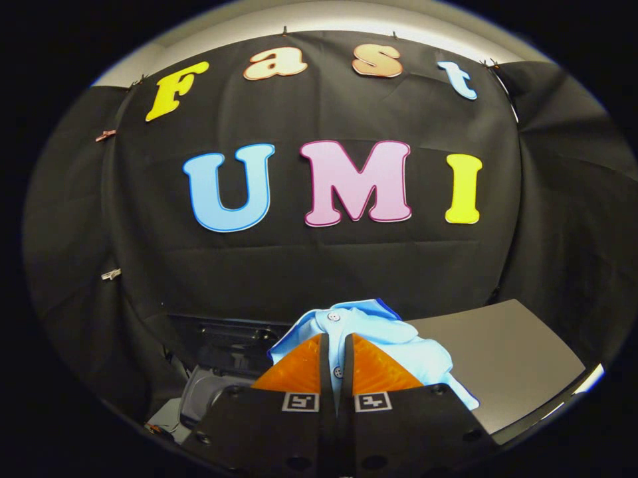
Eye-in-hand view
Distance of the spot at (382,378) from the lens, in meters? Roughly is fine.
0.08 m
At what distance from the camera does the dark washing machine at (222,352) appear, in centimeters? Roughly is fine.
41 cm
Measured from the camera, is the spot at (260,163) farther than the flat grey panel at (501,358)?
yes
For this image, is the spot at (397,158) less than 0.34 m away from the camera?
no
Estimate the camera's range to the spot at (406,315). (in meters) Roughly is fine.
0.81 m
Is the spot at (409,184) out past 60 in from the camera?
no
